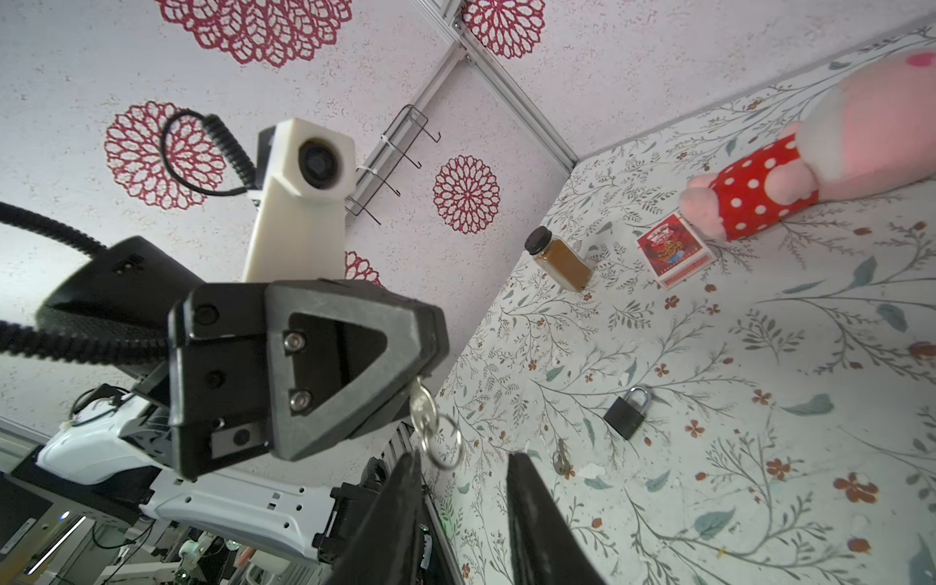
If the black padlock and the jar swapped places, would the black padlock look bigger to the camera afterward?
Answer:
no
Should a rope on the black padlock be pulled rightwards to centre it in the frame?
Answer:
no
A rangefinder aimed at the jar accidentally measured the black padlock instead. Is the resulting reading for the jar too high or too low?
Answer:
too low
In the camera's view, which way, left or right, should the jar be pushed to move it toward the gripper?
Answer:
left
Suppose the jar stays put and the gripper edges left from the camera's view. Does the gap between them shrink?
Answer:
no
